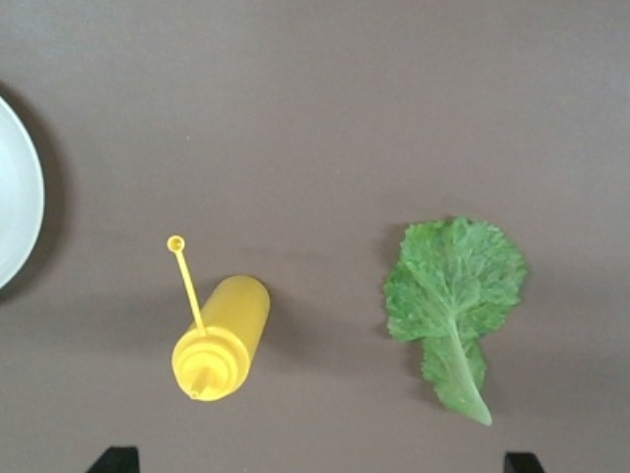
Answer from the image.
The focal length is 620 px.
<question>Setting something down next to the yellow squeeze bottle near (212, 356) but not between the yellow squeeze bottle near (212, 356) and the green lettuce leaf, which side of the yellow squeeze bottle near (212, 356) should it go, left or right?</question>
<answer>left</answer>
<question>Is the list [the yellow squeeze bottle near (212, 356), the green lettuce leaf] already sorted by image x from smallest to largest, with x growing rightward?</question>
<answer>yes</answer>
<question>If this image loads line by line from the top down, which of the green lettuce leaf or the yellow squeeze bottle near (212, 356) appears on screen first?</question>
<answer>the green lettuce leaf</answer>
